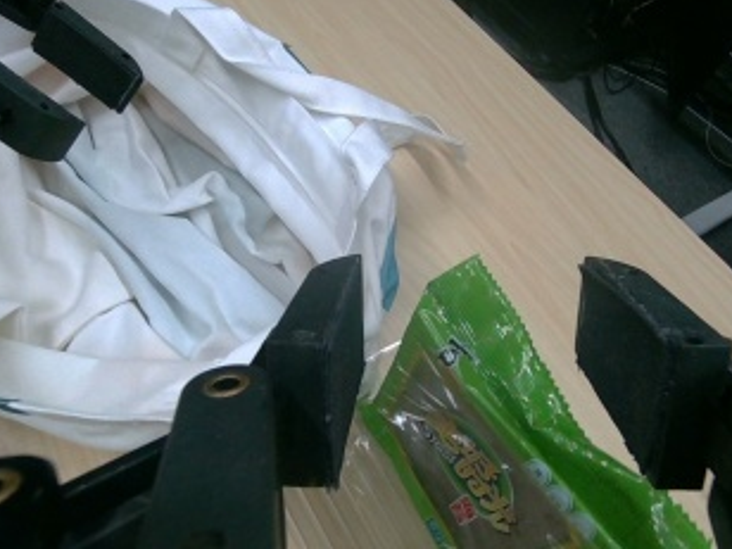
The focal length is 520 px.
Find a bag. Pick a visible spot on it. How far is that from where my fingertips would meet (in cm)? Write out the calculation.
Where the fingertips would meet: pixel (467, 303), depth ≈ 11.2 cm
Bag: pixel (122, 257), depth ≈ 28.5 cm
Ahead = object depth − fingertip depth = 28.5 − 11.2 = 17.3 cm
Right of the fingertips ≈ -17.7 cm
Down from the fingertips ≈ -1.2 cm
Straight-line distance = √(ahead² + right² + down²) = √(17.3² + (-17.7)² + (-1.2)²) = 24.8 cm
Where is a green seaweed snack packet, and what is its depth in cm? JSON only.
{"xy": [509, 481], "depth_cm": 18.6}
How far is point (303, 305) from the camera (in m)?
0.083
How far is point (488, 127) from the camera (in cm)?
46.0
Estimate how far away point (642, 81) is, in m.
1.685
